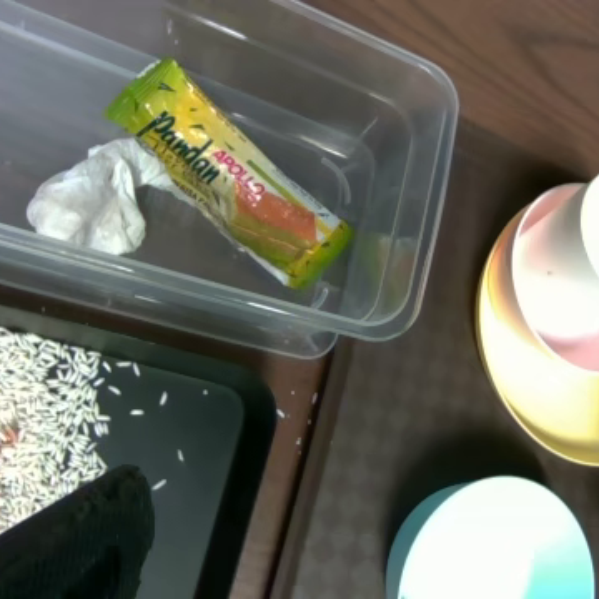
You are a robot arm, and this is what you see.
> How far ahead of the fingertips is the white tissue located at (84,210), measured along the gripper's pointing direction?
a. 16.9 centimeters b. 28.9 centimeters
a
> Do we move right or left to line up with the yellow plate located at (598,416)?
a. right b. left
a
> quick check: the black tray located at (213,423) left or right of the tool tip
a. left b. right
a
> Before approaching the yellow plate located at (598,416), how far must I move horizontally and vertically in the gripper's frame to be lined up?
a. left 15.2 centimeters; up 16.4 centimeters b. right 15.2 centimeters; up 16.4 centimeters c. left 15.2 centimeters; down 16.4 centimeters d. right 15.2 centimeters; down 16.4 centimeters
d
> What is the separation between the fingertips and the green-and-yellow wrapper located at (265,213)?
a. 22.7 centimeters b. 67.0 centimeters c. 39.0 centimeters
a
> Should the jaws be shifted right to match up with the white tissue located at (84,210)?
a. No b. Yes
a
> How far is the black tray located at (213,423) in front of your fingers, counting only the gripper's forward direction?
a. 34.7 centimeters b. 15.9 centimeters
b
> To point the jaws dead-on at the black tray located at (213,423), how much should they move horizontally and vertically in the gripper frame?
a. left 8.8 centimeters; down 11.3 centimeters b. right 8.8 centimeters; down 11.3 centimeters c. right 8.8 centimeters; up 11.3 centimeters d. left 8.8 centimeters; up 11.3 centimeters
a
